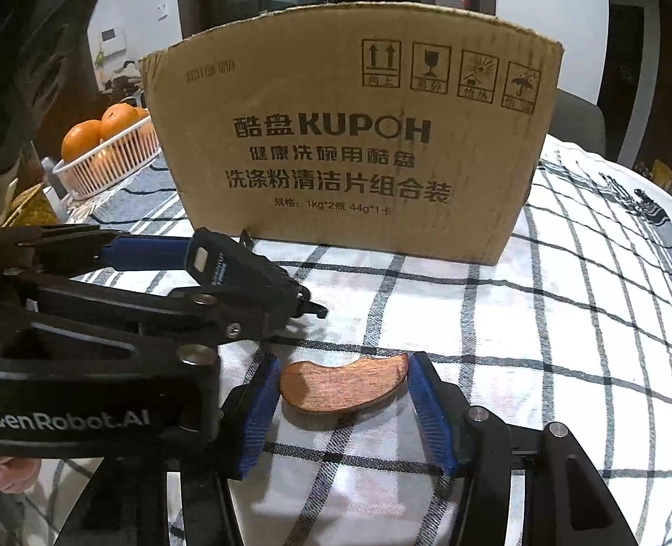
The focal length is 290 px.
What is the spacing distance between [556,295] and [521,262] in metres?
0.036

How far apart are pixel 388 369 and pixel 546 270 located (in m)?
0.155

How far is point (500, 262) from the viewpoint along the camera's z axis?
17.8cm

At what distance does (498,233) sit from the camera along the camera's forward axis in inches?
5.99

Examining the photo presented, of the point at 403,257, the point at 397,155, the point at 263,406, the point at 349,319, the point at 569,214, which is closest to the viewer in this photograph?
the point at 263,406

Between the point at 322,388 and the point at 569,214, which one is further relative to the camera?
the point at 569,214

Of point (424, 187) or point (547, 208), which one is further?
point (547, 208)

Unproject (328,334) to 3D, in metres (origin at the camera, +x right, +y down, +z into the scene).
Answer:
(-0.004, 0.033, 0.150)

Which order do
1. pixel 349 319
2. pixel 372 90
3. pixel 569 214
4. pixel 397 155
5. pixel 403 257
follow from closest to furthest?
pixel 372 90 < pixel 397 155 < pixel 349 319 < pixel 403 257 < pixel 569 214

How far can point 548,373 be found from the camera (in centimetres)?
12.0

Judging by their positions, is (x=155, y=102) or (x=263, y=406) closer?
(x=263, y=406)

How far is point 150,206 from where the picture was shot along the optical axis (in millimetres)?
266

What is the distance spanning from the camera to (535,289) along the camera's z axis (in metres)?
0.161

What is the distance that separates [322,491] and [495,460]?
0.079 m

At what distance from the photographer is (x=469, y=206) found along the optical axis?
144 millimetres

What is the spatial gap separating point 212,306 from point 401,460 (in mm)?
99

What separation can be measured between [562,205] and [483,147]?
0.207 meters

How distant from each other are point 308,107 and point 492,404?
0.170 meters

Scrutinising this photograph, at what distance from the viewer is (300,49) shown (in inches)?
3.93

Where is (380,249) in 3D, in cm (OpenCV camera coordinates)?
(2.9, -1.5, 18.7)

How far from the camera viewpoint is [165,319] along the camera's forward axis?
0.062m

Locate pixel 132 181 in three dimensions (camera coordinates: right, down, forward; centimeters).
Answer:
(-28.2, -12.9, 31.1)

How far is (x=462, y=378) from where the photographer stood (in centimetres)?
12.6
